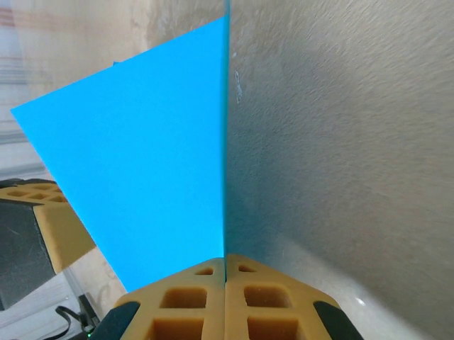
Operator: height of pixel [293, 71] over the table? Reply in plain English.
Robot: It's 0.0 inches up.
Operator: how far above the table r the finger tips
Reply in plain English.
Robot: The drop is 1.0 inches.
